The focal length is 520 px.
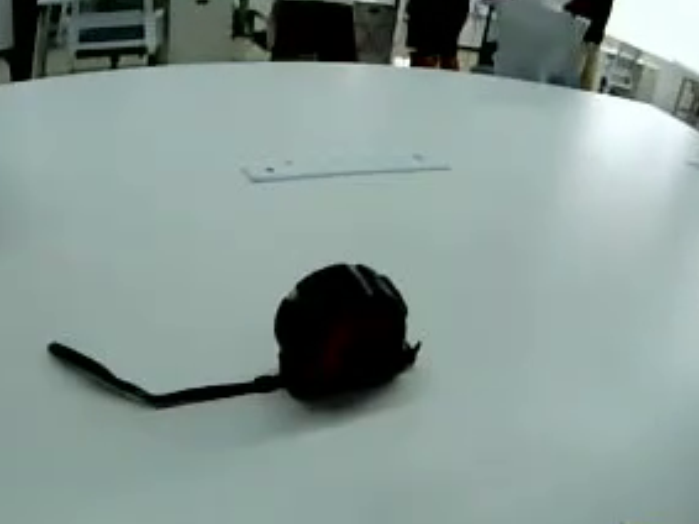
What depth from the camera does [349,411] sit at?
0.346 m

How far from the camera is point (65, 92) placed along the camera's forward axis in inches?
31.95

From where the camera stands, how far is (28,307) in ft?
1.214

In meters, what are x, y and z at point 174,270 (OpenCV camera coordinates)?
(-0.152, 0.007, 0.441)

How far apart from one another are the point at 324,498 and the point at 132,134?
580 millimetres

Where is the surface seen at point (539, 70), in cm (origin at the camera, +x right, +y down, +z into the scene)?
(70.6, -70.8, 177.1)

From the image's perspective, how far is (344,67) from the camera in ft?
3.816

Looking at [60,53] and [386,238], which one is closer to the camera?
[386,238]

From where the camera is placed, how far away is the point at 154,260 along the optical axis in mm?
450

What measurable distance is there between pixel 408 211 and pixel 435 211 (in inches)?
1.39

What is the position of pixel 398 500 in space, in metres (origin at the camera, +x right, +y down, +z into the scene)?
(0.031, 0.143, 0.293)

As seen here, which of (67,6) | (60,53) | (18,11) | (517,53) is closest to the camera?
(517,53)

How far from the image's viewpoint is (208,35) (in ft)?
10.093

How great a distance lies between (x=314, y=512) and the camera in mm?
278

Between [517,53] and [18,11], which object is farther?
[18,11]

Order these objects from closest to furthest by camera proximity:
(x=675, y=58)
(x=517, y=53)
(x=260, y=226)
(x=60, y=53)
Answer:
(x=260, y=226) → (x=517, y=53) → (x=60, y=53) → (x=675, y=58)

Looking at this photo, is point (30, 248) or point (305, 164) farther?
point (305, 164)

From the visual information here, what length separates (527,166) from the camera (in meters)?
0.808

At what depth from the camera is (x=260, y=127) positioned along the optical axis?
758 mm

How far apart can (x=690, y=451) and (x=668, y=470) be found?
0.041 meters

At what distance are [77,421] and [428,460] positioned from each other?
22.9cm

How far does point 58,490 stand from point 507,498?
276 mm

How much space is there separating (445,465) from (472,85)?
1114 millimetres
